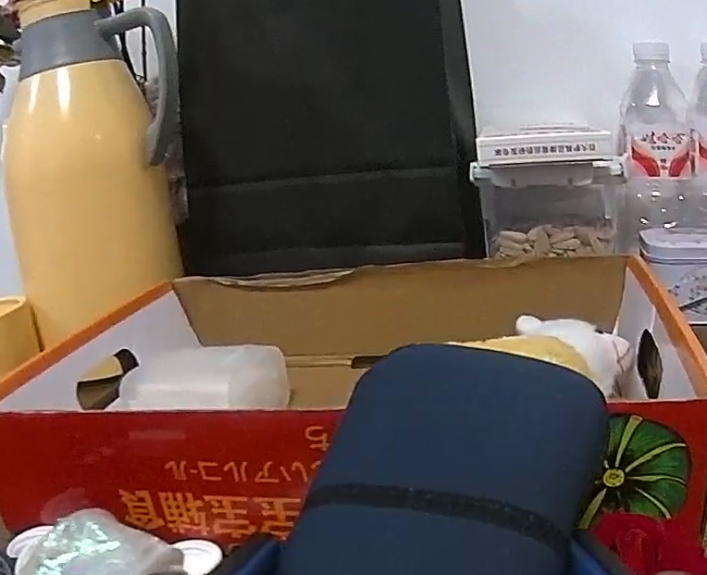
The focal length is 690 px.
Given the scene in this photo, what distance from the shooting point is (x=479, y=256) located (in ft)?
1.818

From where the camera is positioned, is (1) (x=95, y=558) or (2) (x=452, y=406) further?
(1) (x=95, y=558)

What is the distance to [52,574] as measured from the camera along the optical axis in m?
0.175

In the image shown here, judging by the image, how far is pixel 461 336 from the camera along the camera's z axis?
0.451m

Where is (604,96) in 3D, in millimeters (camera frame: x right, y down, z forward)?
(225, -181, 588)

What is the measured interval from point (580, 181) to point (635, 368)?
0.179 m

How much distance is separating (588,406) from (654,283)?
23.2cm

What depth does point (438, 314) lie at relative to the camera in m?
0.451

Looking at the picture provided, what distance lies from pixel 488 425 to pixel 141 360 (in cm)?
34.9

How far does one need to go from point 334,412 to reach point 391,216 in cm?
34.4

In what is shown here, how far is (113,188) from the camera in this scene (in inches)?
19.68

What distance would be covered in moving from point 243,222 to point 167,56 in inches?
6.85

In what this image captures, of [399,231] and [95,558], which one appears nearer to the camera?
[95,558]

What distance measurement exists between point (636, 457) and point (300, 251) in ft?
1.368

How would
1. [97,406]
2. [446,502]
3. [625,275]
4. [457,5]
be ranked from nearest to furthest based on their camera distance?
[446,502]
[97,406]
[625,275]
[457,5]

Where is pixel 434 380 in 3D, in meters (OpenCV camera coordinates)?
(0.016, 0.018, 0.136)

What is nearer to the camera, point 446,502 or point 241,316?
point 446,502

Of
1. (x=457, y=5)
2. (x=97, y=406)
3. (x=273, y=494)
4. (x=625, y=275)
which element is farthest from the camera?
(x=457, y=5)

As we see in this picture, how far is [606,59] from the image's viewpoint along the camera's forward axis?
578 millimetres

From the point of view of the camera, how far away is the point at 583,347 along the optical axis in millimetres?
320

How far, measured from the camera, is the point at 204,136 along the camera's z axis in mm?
606

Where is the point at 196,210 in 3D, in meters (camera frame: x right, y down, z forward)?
(-0.144, -0.072, 0.620)

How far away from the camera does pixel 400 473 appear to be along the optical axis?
0.394 ft
